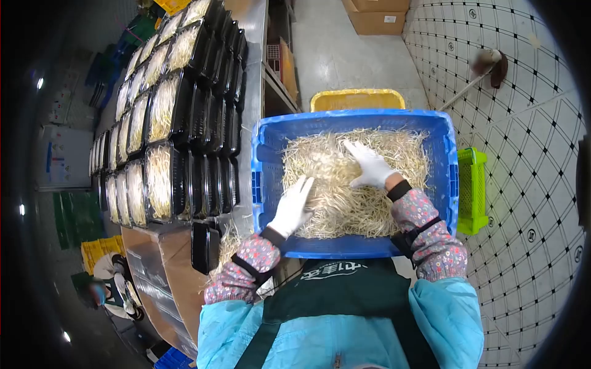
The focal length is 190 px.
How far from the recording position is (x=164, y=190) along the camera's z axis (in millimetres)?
330

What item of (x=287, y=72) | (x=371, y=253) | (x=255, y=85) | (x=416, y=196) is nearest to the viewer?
(x=416, y=196)

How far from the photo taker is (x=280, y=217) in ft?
1.568

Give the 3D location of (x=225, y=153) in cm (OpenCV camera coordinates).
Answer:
(-23.9, -9.0, 55.1)

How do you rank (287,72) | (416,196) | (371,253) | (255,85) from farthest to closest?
(287,72)
(255,85)
(371,253)
(416,196)

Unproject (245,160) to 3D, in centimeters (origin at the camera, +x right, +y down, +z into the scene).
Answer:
(-18.9, -7.4, 60.7)

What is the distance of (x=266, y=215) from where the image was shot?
0.539 meters

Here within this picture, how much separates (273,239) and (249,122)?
0.390 m

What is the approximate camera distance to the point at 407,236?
0.359m

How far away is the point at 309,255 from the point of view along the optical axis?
486mm

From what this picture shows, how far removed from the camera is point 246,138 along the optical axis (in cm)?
60.7

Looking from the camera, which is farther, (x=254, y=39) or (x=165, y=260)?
(x=254, y=39)

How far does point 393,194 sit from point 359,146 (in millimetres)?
177

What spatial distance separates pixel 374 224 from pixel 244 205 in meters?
0.432

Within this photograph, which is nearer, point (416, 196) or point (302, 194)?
point (416, 196)

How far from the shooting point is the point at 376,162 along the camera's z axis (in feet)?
1.412

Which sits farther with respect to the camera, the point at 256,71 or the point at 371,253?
the point at 256,71

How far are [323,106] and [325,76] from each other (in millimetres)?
671

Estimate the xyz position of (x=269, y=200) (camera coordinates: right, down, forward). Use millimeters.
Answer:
(-99, 54, 558)

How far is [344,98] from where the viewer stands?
81.9cm

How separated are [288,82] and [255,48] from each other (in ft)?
1.405

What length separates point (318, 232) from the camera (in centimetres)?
60.4

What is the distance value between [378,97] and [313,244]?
26.42 inches
